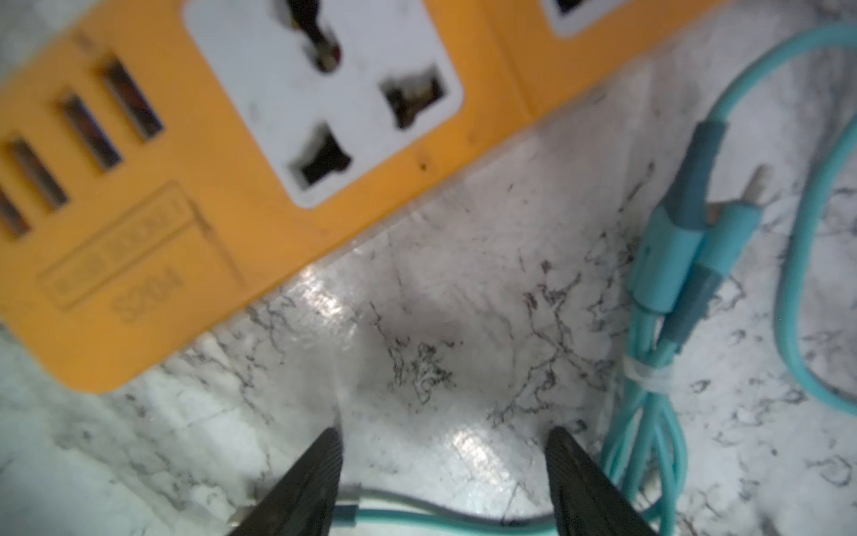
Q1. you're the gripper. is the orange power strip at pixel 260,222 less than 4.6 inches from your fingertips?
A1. Yep

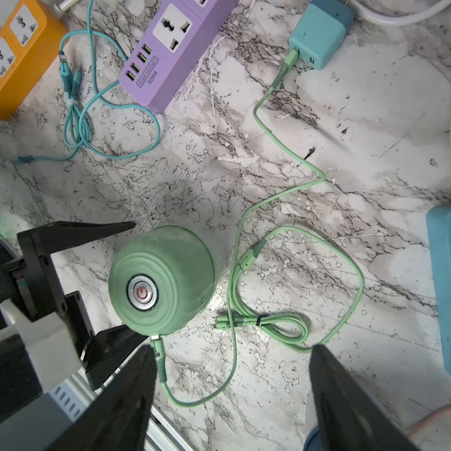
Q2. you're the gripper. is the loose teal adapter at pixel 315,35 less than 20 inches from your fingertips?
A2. Yep

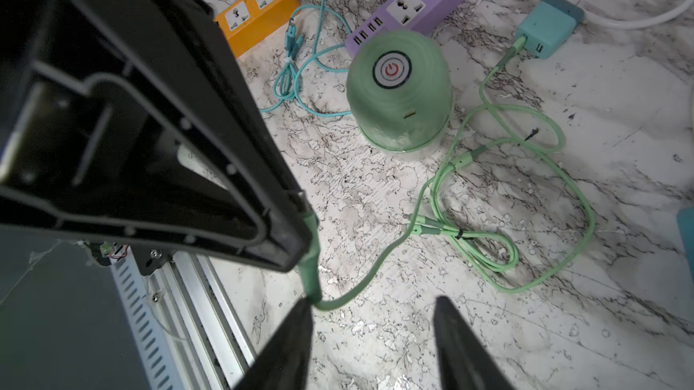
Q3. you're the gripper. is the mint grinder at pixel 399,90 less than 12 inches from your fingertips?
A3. Yep

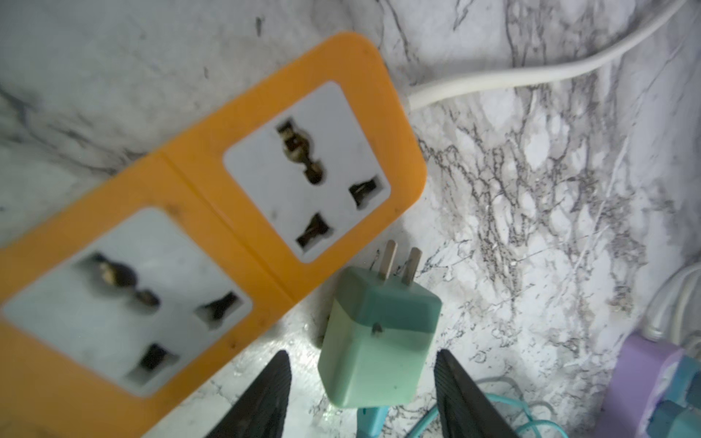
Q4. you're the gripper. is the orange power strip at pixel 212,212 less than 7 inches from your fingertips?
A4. Yep

